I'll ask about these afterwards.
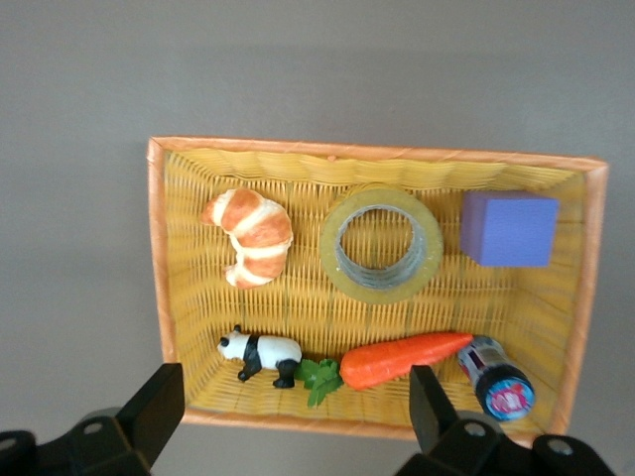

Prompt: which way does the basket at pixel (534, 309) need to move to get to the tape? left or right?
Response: left

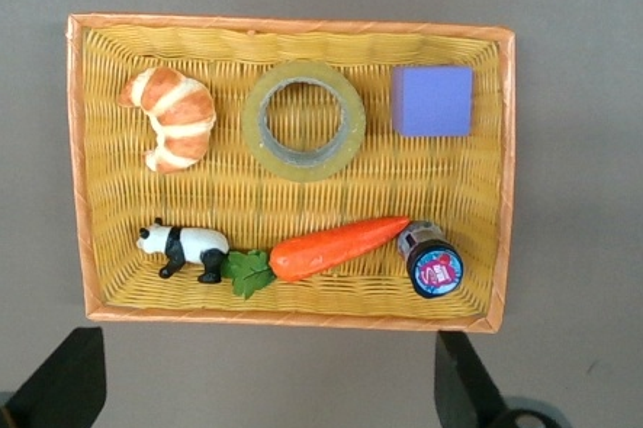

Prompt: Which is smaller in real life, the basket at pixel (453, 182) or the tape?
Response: the tape

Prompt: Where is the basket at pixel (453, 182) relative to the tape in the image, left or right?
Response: right

